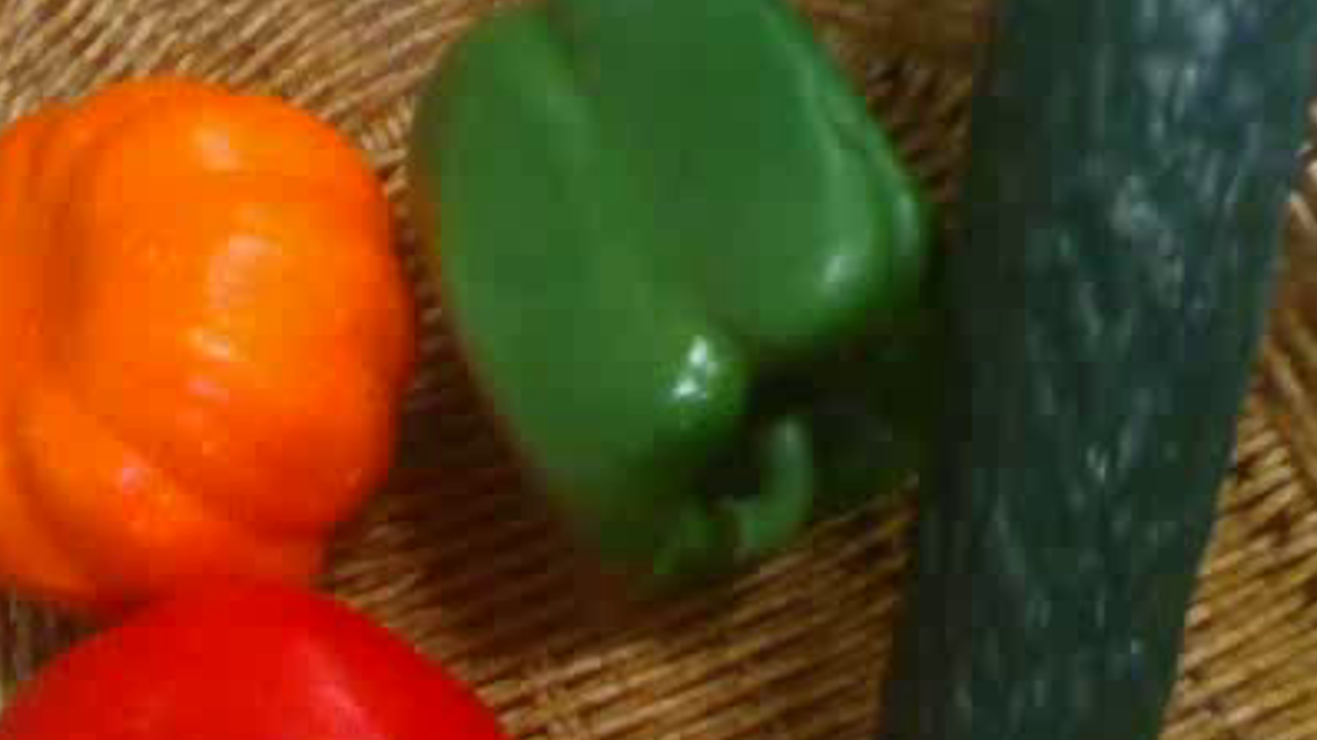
**How far away does the green pepper near (675, 227) sit from the point where this was shot? Roughly is fine. Say it as you would aloud.**
Two hundred fifty-nine millimetres.

**Edge to edge, how wide is the green pepper near (675, 227)? Roughly is fine. Say it as you would aloud.**
Sixty millimetres.

**The orange pepper near (157, 343) — depth? Roughly is fine. Say it as you would aloud.**
Two hundred seventy-two millimetres.

**The orange pepper near (157, 343) to the green pepper near (675, 227), how far? Roughly is fine. Say it as you would aloud.**
Seventy-one millimetres.

